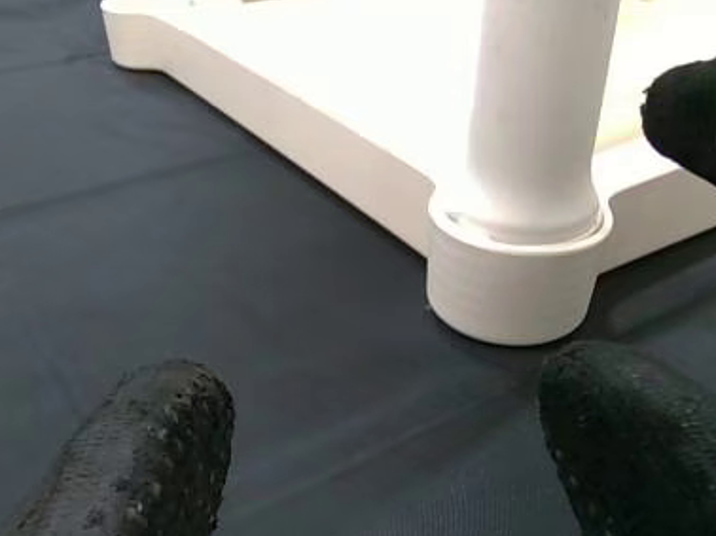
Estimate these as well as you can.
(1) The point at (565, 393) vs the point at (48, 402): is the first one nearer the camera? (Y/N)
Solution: Y.
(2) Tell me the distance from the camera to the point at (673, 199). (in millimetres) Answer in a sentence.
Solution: The range from the camera to the point at (673, 199) is 275 millimetres.
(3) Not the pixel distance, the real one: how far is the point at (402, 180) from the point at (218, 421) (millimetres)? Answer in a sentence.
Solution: The estimated distance from the point at (218, 421) to the point at (402, 180) is 192 millimetres.
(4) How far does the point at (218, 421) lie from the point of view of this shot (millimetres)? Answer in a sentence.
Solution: The image puts the point at (218, 421) at a depth of 97 millimetres.
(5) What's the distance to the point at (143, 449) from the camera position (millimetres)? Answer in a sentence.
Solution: From the lens, the point at (143, 449) is about 72 millimetres away.
